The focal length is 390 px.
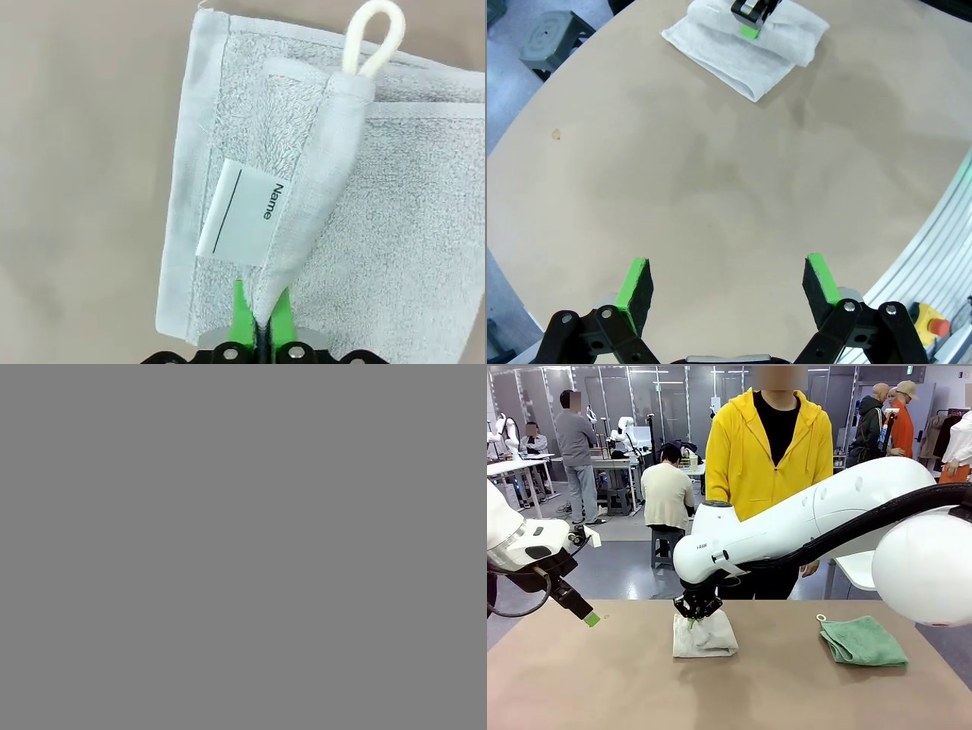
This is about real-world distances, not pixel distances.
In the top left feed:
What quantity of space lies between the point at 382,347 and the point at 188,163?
0.137m

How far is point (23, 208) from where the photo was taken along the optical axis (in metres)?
0.241

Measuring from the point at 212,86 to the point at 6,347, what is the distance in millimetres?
301

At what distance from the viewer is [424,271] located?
168 mm

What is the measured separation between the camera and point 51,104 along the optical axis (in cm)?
21.8

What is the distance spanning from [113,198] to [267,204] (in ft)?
0.401

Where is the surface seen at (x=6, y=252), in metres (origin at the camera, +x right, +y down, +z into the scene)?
(-0.182, 0.052, 0.254)

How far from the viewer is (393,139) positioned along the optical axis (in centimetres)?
15.8

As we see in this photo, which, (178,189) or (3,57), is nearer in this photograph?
(178,189)

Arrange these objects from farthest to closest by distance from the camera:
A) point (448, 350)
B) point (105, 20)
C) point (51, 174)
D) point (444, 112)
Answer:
1. point (51, 174)
2. point (105, 20)
3. point (448, 350)
4. point (444, 112)

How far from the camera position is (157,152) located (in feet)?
0.689

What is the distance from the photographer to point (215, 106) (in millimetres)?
181

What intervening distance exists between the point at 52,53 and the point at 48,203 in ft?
0.319

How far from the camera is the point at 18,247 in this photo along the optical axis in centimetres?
25.0

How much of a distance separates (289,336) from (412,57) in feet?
0.462

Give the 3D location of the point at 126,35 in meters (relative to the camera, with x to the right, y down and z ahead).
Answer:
(-0.065, -0.082, 0.199)

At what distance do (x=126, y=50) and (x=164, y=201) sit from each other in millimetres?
88

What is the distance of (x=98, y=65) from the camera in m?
0.206

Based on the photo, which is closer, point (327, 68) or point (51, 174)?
point (327, 68)

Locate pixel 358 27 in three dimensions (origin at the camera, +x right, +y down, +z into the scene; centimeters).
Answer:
(4.7, -6.3, 14.4)

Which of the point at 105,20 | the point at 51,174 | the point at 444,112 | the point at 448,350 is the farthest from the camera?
the point at 51,174

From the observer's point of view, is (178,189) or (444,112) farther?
(178,189)

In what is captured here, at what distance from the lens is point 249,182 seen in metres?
0.135
